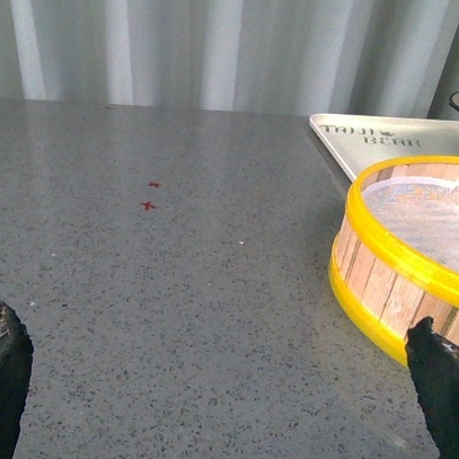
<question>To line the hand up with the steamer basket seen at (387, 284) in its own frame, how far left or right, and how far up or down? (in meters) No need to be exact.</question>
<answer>right: 0.11 m and down: 0.08 m</answer>
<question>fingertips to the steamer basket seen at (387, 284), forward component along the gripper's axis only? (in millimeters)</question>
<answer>approx. 135 mm</answer>
